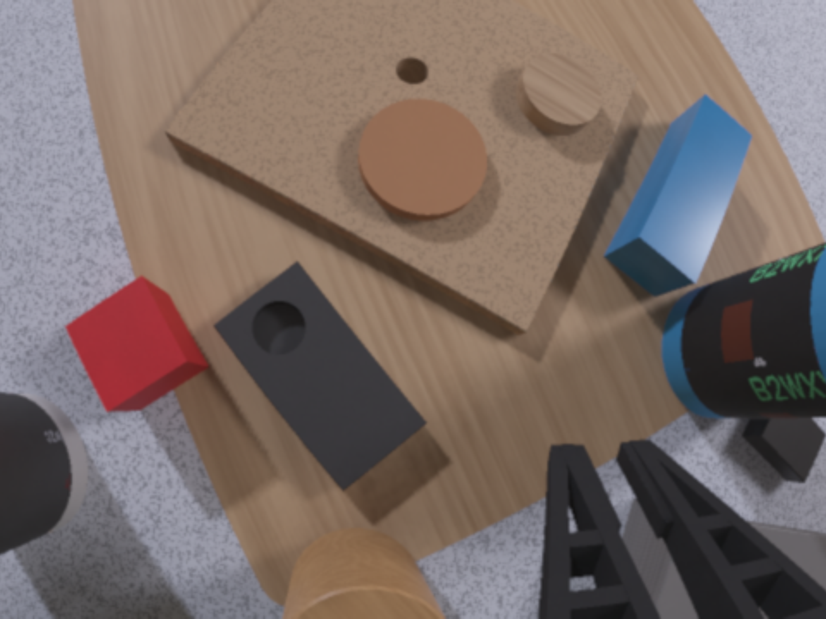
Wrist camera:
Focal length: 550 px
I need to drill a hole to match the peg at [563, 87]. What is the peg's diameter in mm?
37 mm.

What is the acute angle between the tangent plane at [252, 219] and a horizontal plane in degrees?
0°.

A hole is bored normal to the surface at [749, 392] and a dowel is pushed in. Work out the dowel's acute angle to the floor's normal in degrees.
90°.

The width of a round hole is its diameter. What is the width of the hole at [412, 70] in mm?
14 mm.

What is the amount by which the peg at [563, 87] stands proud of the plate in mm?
11 mm.

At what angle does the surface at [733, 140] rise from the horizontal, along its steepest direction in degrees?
0°.

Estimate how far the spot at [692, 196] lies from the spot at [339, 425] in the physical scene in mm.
168 mm.

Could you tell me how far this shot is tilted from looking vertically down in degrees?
13°.

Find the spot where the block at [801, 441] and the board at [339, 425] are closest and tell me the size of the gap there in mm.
156 mm.

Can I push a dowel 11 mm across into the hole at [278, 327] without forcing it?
Yep.

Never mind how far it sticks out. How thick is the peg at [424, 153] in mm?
50 mm.

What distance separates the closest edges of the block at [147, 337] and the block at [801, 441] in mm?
239 mm.

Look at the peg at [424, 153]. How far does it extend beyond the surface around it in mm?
8 mm.

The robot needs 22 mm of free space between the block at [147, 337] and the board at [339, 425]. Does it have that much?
Nope.

